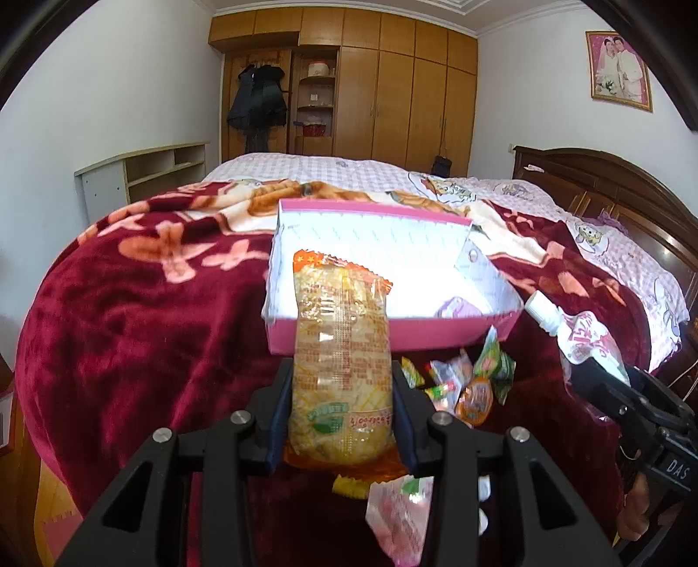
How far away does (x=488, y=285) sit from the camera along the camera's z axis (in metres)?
0.323

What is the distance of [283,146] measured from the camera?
113.93 inches

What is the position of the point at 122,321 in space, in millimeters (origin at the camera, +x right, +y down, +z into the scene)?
(-217, 24, 205)

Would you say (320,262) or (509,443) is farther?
(320,262)

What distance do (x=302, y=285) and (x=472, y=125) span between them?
11.169 ft

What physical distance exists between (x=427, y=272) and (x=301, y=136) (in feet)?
10.105

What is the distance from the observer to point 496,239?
1.977 ft

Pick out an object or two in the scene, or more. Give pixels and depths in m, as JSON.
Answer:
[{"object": "yellow pack", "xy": [343, 362], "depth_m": 0.097}, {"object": "blanket", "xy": [144, 314], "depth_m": 0.220}]

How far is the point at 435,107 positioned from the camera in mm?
2264

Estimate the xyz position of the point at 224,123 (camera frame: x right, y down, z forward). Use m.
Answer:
(-1.453, -2.234, 2.670)

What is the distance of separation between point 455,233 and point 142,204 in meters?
0.513

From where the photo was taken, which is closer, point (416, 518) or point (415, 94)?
point (416, 518)

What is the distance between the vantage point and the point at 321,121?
266.6 centimetres

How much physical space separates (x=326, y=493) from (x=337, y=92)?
3.055 metres

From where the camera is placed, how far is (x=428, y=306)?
31.2 cm

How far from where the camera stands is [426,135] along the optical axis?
2456mm

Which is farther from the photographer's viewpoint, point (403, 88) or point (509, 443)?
point (403, 88)

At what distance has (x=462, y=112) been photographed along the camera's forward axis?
89.48 inches
